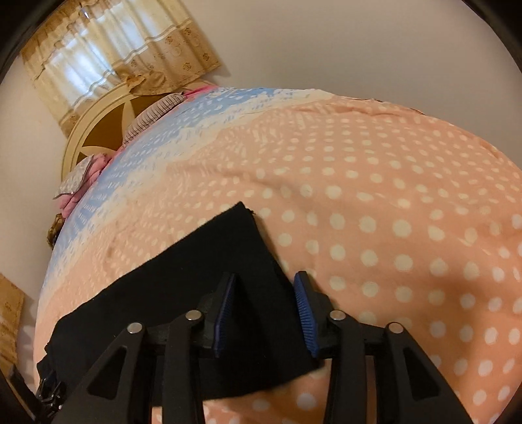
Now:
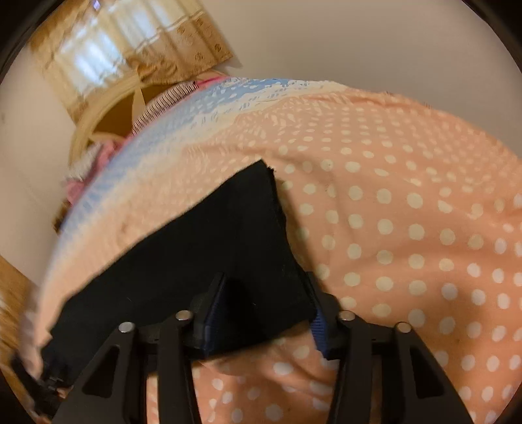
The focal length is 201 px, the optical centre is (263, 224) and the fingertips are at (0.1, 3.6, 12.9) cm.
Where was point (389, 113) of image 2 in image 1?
[376, 123]
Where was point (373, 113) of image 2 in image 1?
[359, 123]
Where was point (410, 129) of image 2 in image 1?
[398, 141]
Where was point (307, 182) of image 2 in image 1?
[286, 208]
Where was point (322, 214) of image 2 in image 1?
[301, 244]
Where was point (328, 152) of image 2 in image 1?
[308, 173]
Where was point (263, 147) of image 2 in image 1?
[241, 170]
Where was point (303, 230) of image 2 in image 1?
[282, 262]
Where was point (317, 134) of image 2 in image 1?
[299, 152]
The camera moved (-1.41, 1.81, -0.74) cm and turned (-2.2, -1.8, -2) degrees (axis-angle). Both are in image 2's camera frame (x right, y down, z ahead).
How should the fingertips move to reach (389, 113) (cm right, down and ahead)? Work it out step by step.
In image 1: (376, 123)
Lens distortion: too large to triangulate
Depth by eye ≈ 18.6 cm
Right of the camera ≈ 15.7 cm
Down from the camera ≈ -13.9 cm
From the fingertips = (right, down, depth) - fingertips = (15.7, -13.9, 18.6) - (0.1, 3.6, 12.9) = (15.6, -17.5, 5.7) cm
Would the fingertips close on that exact spot? no
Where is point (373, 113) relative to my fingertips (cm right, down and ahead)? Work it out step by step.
In image 1: (359, 123)
Lens distortion: too large to triangulate
Depth by eye ≈ 19.7 cm
Right of the camera ≈ 14.0 cm
Down from the camera ≈ -14.1 cm
From the fingertips = (right, down, depth) - fingertips = (14.0, -14.1, 19.7) - (0.1, 3.6, 12.9) = (13.9, -17.7, 6.8) cm
Would the fingertips close on that exact spot? no
